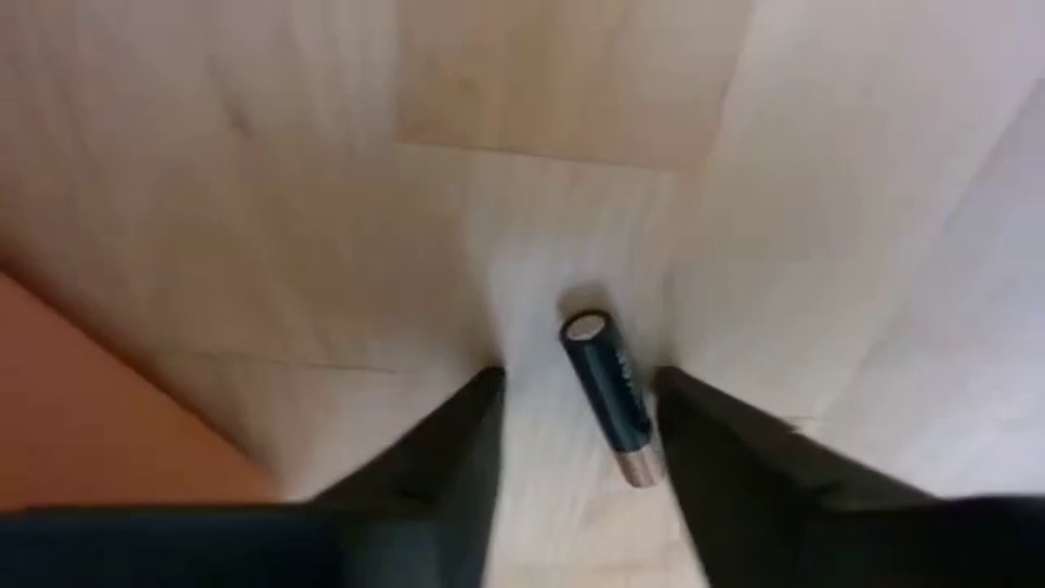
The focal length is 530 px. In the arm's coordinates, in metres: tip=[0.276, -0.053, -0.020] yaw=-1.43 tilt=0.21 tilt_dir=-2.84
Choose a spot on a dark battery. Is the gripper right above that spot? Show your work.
Dark battery: at (608, 397)
Going straight down, the gripper lands at: (575, 386)
Error right in the picture ≈ 0.003 m
Error up in the picture ≈ 0.015 m (measured parallel to the ground, though from here the point appears below the landing spot)
Picture right, in the arm's axes = (cos(yaw), sin(yaw)) = (cos(-1.43), sin(-1.43)) = (0.140, -0.990)
Picture up, in the arm's axes = (-sin(yaw), cos(yaw)) = (0.990, 0.140)
Move = error right · picture right + error up · picture up = 0.003 · (0.140, -0.990) + 0.015 · (0.990, 0.140) = (0.015, -0.001) m
Goal = tip + move = (0.276, -0.053) + (0.015, -0.001) = (0.291, -0.054) m
Distance to move = √(0.015² + (-0.001)²) = 0.015 m
Lined up (within 0.02 m)? 0.015 < 0.02, so yes
